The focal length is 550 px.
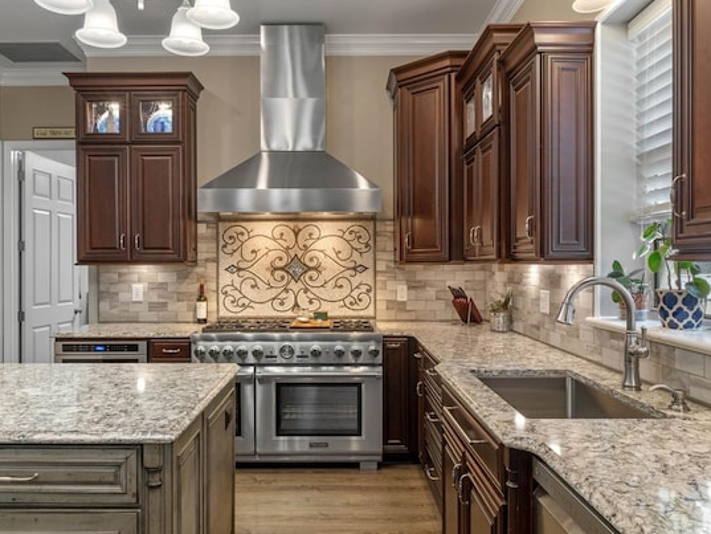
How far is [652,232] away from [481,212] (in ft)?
3.76

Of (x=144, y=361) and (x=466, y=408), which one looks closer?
(x=466, y=408)

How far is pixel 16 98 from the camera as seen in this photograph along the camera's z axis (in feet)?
15.3

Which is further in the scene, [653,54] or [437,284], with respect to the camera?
[437,284]

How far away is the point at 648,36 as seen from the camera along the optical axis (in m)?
2.27

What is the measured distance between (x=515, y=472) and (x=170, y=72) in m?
3.65

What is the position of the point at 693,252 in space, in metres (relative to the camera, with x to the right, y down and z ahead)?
(0.81, -0.04, 1.37)

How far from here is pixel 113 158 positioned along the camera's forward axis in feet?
12.5

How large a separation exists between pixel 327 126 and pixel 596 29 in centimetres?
226

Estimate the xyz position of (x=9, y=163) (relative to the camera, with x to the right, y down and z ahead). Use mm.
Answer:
(-2951, -881, 4624)

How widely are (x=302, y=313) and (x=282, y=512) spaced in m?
1.58

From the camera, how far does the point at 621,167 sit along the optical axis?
7.65ft

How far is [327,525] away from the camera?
287 cm

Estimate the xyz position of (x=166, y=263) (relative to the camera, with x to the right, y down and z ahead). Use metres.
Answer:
(-1.34, -0.03, 3.86)

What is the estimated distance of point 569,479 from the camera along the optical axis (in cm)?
117

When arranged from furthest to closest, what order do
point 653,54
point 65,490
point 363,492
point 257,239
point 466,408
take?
point 257,239
point 363,492
point 653,54
point 466,408
point 65,490

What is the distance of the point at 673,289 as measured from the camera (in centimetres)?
206

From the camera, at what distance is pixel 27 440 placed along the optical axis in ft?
4.65

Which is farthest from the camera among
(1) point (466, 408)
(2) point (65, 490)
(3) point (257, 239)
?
(3) point (257, 239)

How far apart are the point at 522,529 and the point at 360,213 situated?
272 centimetres

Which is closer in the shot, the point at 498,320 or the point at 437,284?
the point at 498,320

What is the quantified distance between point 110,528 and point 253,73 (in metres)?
3.51

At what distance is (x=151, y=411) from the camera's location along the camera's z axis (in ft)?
5.35
